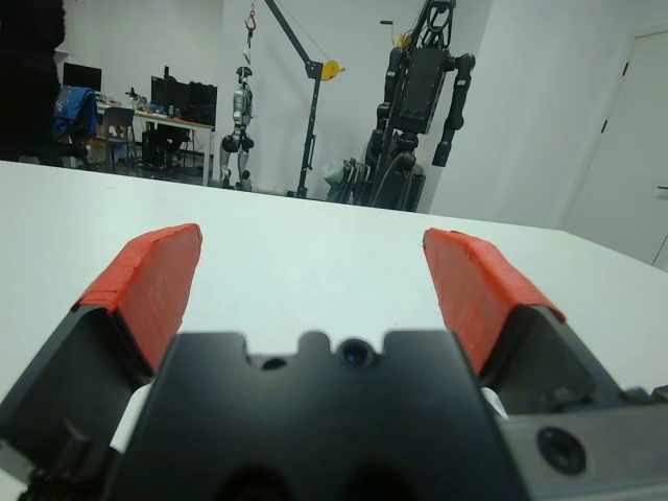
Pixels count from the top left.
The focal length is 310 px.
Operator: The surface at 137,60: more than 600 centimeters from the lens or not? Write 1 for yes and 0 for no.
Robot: 0
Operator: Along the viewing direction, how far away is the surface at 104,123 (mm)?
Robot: 2663 millimeters.
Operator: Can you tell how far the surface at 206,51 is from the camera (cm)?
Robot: 312.8 centimeters.
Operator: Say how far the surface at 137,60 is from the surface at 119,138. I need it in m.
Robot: 0.985 meters.
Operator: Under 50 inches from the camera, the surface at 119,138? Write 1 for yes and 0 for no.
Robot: 0
